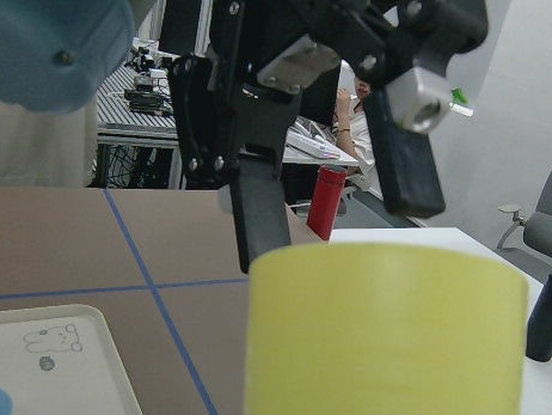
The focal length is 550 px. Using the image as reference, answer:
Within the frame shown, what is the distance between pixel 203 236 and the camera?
1.093 metres

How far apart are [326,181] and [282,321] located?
115.0 centimetres

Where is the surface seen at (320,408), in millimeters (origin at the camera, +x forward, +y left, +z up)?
(103, -8, -38)

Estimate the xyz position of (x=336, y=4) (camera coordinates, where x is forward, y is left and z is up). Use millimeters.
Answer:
(203, -22, 74)

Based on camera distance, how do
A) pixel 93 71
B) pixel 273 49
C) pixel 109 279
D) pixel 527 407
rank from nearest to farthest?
1. pixel 273 49
2. pixel 93 71
3. pixel 109 279
4. pixel 527 407

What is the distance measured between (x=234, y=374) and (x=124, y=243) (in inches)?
15.12

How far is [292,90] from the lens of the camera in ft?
0.850

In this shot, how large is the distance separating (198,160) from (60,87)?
0.229 feet

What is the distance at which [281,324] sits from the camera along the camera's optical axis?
111 mm

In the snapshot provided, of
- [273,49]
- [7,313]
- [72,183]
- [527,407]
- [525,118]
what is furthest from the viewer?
[525,118]

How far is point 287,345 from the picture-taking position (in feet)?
0.358

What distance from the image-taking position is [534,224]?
2504mm

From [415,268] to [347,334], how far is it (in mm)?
18

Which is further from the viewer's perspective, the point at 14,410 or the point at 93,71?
the point at 14,410

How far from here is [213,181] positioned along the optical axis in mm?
281

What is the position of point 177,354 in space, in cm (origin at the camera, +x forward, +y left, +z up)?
(74.7, 13.2, -19.7)

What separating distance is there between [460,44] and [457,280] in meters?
0.120

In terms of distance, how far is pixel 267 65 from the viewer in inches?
9.72

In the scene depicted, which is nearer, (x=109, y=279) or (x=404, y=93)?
(x=404, y=93)

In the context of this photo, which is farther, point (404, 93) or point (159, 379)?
point (159, 379)

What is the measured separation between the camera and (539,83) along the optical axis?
2.760 metres

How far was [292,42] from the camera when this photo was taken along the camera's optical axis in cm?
23.0

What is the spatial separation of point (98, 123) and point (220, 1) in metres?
1.617
